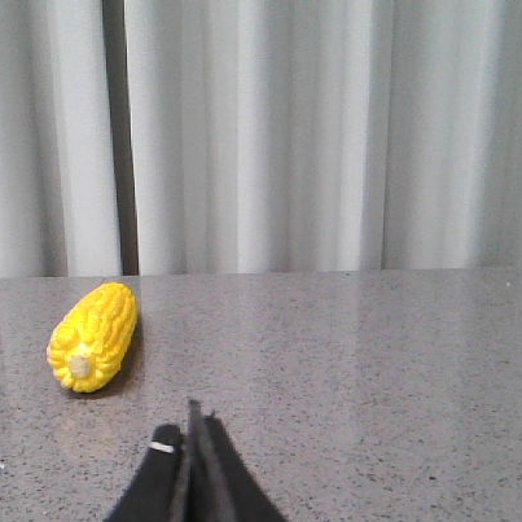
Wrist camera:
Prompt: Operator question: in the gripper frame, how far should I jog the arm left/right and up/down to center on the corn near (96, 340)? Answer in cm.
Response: 5.9 centimetres left and 10.2 centimetres down

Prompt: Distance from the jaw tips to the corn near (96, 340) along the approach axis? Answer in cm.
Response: 28.0 centimetres

